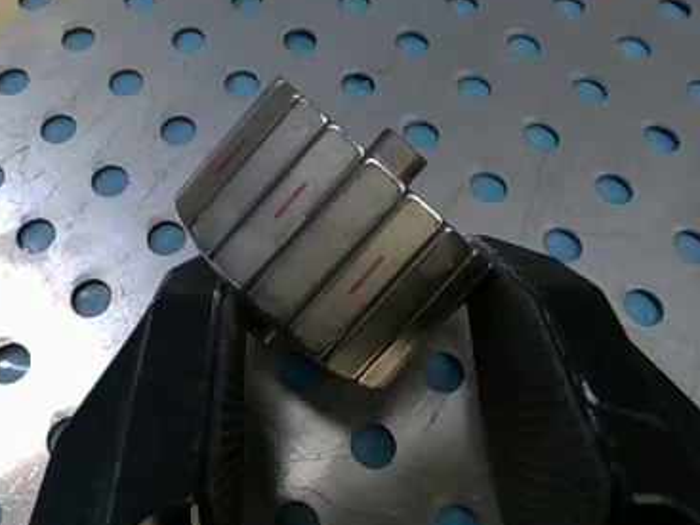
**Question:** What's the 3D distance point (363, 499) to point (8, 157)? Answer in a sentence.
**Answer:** Point (363, 499) and point (8, 157) are 76 mm apart.

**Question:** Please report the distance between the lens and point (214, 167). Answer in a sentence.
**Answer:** From the lens, point (214, 167) is about 92 mm away.

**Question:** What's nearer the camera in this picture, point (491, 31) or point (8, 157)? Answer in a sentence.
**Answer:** Out of point (491, 31) and point (8, 157), closest to the camera is point (8, 157).

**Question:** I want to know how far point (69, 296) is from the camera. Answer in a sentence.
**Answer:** The depth of point (69, 296) is 108 mm.

